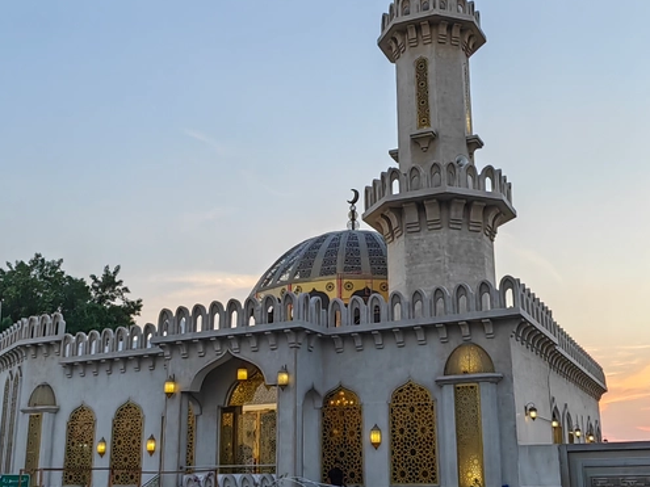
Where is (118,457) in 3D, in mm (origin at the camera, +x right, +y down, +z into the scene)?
(-6059, 6292, 22999)

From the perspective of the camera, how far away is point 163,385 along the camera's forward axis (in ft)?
74.1

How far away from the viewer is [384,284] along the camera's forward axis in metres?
27.1

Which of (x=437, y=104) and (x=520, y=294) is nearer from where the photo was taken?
(x=520, y=294)

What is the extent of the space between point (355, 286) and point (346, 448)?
822cm

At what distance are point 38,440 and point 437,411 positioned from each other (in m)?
13.5

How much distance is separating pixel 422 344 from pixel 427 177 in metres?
5.43

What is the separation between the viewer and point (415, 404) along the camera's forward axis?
1885 centimetres

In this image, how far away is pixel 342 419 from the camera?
1968cm

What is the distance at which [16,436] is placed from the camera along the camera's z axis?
83.9 feet

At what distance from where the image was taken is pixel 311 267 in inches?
1103

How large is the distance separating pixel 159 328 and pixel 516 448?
9.90 meters

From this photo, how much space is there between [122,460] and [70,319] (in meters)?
14.1

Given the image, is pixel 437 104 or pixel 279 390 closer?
pixel 279 390

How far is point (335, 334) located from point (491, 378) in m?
4.17

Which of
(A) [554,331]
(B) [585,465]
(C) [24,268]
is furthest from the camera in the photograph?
(C) [24,268]

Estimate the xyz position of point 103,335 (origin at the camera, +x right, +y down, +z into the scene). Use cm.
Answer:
(-691, 286, 2437)

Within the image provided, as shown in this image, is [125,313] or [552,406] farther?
[125,313]

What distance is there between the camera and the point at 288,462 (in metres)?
18.5

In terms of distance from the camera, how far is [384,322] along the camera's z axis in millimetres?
19384

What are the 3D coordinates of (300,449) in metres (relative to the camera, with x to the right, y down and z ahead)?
(-0.60, 4.93, 18.75)

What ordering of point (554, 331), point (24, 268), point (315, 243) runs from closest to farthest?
point (554, 331)
point (315, 243)
point (24, 268)

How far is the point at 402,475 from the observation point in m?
18.6
